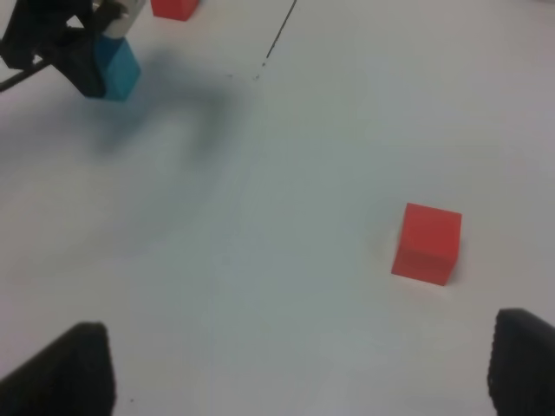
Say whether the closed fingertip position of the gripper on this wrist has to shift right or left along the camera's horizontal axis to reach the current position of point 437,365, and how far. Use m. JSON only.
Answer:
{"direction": "right", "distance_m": 0.104}

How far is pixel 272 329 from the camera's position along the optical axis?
1.230 feet

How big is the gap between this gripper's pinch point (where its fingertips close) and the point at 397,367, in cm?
26.0

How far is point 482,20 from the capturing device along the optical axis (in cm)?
61.0

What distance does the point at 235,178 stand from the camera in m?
0.46

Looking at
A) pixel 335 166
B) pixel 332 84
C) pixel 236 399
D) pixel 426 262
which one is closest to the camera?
pixel 236 399

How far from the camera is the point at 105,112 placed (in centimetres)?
52.0

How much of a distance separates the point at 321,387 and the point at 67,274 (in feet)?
0.68

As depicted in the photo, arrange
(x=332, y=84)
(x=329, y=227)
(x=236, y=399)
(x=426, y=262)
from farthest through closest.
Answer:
(x=332, y=84), (x=329, y=227), (x=426, y=262), (x=236, y=399)

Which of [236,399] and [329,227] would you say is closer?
[236,399]

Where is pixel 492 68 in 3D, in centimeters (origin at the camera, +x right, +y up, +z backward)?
(22.1, 14.7, -55.5)

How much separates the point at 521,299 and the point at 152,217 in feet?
0.96

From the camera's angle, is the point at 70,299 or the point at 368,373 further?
the point at 70,299

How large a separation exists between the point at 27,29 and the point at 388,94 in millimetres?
328

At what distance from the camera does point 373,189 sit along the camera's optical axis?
1.491 ft

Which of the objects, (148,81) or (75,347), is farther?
(148,81)

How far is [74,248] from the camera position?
0.42 meters

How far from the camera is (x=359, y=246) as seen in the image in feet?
1.37

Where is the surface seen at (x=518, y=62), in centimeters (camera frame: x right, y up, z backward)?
(25.0, 15.3, -56.0)

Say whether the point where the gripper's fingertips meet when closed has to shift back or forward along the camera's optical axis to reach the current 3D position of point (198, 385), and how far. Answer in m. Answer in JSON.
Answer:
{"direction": "forward", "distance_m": 0.231}

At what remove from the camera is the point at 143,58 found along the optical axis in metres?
0.57

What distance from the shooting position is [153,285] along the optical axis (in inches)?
15.69

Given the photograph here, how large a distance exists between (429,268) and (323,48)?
300 millimetres

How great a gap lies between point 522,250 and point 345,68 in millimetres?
261

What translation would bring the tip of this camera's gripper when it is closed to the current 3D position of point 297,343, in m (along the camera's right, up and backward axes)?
(0.010, -0.064, -0.248)

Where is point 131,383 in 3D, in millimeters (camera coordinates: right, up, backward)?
(-98, -116, -353)

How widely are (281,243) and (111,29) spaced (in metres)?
0.21
